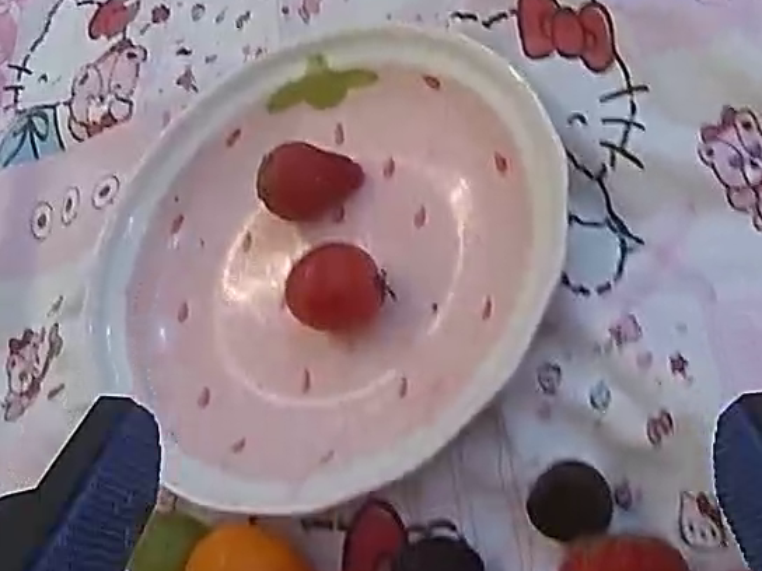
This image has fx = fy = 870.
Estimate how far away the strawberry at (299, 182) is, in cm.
33.3
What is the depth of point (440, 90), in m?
0.334
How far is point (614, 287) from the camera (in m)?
0.262
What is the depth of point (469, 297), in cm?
29.4
